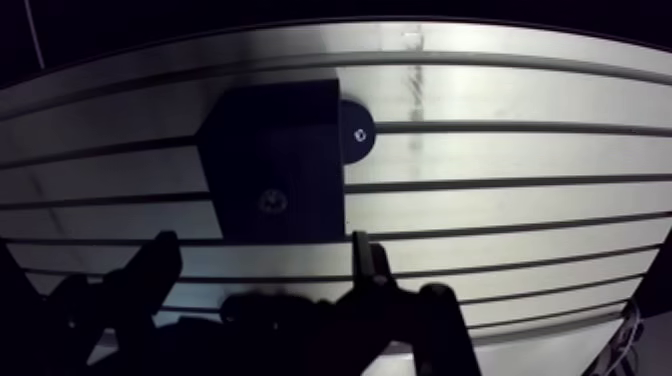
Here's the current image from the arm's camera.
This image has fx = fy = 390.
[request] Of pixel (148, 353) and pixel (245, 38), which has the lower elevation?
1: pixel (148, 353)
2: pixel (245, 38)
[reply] 2
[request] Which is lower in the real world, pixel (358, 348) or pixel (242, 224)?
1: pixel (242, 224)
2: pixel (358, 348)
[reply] 1
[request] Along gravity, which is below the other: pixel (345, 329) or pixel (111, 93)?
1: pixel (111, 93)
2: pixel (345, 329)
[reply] 1
